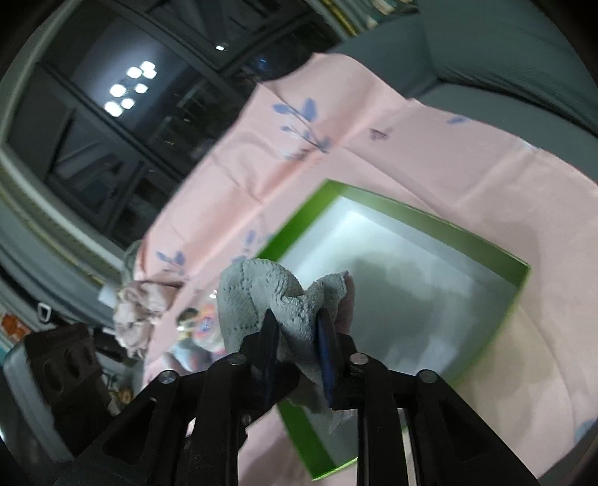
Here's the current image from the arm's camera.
farther-by pixel x=363, y=66 vs pixel x=443, y=163 ... 14.3 centimeters.
pixel x=277, y=165 depth value ... 55.9 centimeters.
viewer distance to pixel x=168, y=196 ... 121.4 centimeters.
depth at pixel x=138, y=101 ... 82.8 centimeters.
line length pixel x=356, y=169 to pixel x=363, y=66 ... 32.8 centimeters.
pixel x=130, y=286 minus pixel x=356, y=169 depth ... 24.6 centimeters.
